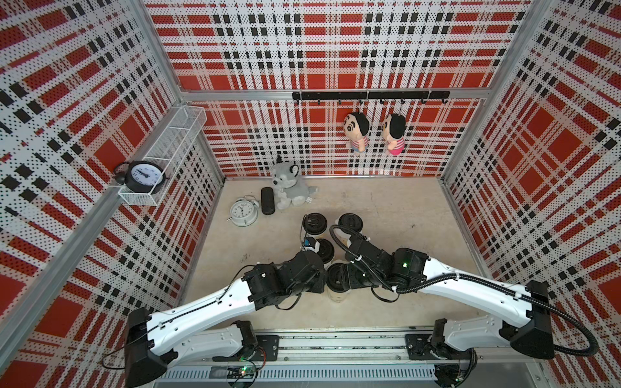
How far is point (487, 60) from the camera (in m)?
0.846
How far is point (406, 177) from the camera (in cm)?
127.7
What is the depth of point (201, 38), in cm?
78.4
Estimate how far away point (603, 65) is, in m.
0.569
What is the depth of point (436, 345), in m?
0.662
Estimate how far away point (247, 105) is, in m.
0.971
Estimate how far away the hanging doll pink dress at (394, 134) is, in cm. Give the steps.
Endpoints: (394, 113), (394, 154)
True span ≈ 16.7 cm
Apparent span = 154 - 113 = 41 px
Focal length ≈ 240 px
Distance = focal length · true span / apparent span = 240 · 16.7 / 41 = 97.8 cm
